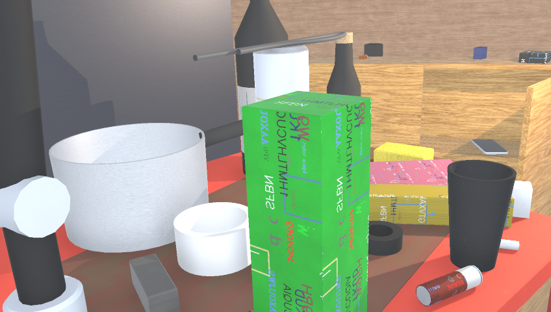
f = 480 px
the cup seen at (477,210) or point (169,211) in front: cup seen at (477,210)
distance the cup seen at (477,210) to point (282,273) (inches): 9.1
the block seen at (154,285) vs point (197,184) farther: point (197,184)
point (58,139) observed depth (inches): 34.2
